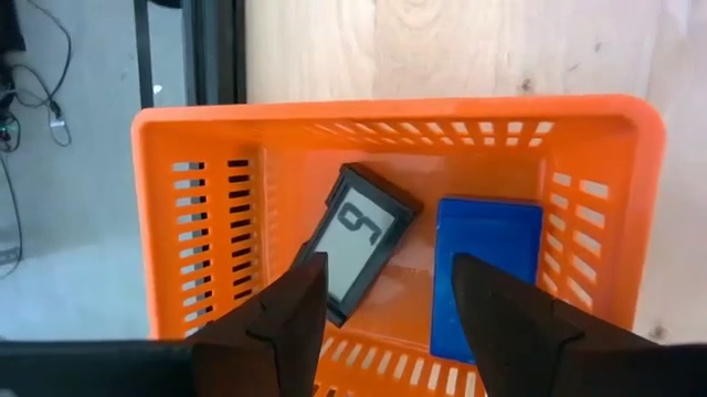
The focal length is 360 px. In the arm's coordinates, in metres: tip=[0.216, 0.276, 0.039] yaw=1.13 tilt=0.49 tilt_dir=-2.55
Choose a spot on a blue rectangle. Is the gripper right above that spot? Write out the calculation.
Blue rectangle: pixel (487, 229)
Spot straight below the gripper: (423, 238)
Gap right in the image ≈ 0.025 m
Gap up in the image ≈ 0.007 m
Image right, in the arm's axes = (cos(yaw), sin(yaw)) = (cos(1.13), sin(1.13)) = (0.427, 0.904)
Image up, in the arm's axes = (-sin(yaw), cos(yaw)) = (-0.904, 0.427)
Move = gap right · image right + gap up · image up = 0.025 · (0.427, 0.904) + 0.007 · (-0.904, 0.427) = (0.004, 0.026) m
Target = tip + move = (0.216, 0.276) + (0.004, 0.026) = (0.220, 0.302) m
Distance to move = √(0.004² + 0.026²) = 0.026 m
Lined up (within 0.02 m)? 0.026 ≥ 0.02, so no
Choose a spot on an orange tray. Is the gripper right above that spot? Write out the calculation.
Orange tray: pixel (236, 163)
Spot straight below the gripper: (423, 238)
Gap right in the image ≈ -0.081 m
Gap up in the image ≈ 0.031 m
Image right, in the arm's axes = (cos(yaw), sin(yaw)) = (cos(1.13), sin(1.13)) = (0.427, 0.904)
Image up, in the arm's axes = (-sin(yaw), cos(yaw)) = (-0.904, 0.427)
Move = gap right · image right + gap up · image up = -0.081 · (0.427, 0.904) + 0.031 · (-0.904, 0.427) = (-0.063, -0.060) m
Target = tip + move = (0.216, 0.276) + (-0.063, -0.060) = (0.153, 0.216) m
Distance to move = √((-0.063)² + (-0.060)²) = 0.087 m
Lined up (within 0.02 m)? 0.087 ≥ 0.02, so no
